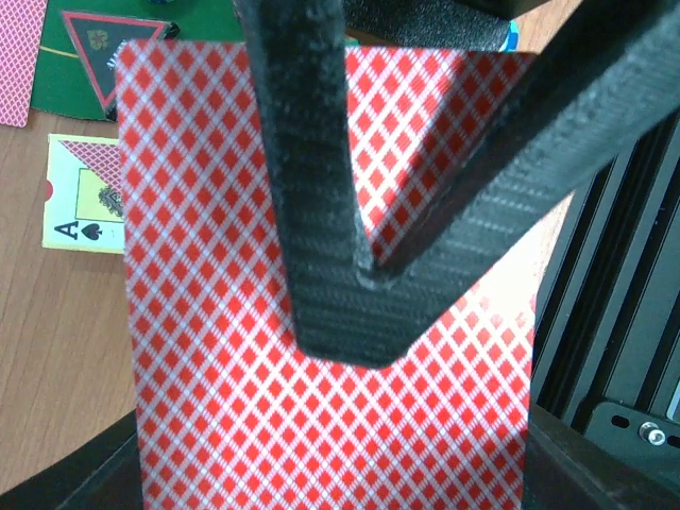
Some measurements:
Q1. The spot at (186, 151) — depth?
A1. 5.7 centimetres

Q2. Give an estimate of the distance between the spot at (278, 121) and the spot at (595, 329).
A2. 27.2 centimetres

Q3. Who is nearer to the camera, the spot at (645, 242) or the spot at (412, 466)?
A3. the spot at (412, 466)

